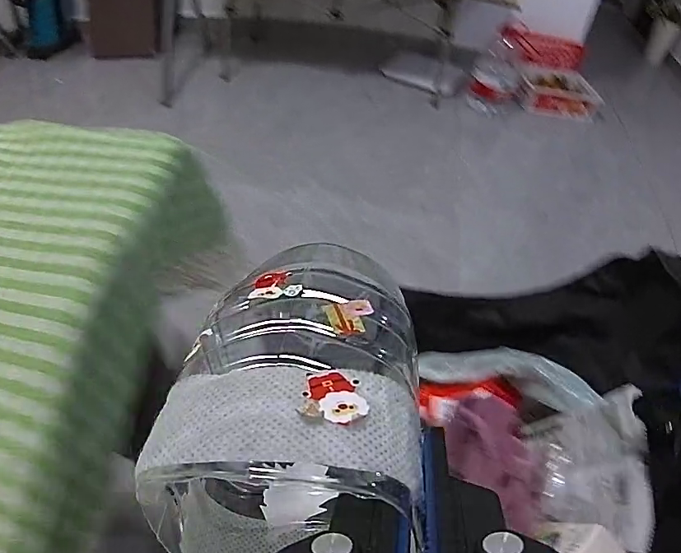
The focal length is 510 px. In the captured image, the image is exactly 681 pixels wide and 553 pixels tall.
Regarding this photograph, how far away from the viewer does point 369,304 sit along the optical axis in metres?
0.143

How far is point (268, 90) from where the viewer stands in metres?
1.765

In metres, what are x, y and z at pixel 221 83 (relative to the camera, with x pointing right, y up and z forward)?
(-0.466, 0.730, 1.794)

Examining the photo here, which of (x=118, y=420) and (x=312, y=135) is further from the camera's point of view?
(x=312, y=135)

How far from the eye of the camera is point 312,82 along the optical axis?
1.823 meters

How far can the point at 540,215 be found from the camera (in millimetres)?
1437

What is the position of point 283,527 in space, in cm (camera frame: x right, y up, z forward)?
(-1.4, -5.4, 10.0)

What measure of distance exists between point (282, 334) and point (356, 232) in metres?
1.195

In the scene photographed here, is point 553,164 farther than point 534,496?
Yes

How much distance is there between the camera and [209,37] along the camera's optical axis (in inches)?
79.47

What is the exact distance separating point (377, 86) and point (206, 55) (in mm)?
748

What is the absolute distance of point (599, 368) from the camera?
0.484m

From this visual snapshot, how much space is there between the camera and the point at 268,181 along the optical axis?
142.8 centimetres

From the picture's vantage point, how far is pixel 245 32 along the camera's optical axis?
2.100 metres

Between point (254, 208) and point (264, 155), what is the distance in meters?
0.245

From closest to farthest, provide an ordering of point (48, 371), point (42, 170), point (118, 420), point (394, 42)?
point (48, 371), point (118, 420), point (42, 170), point (394, 42)

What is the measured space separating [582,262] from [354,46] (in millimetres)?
1373
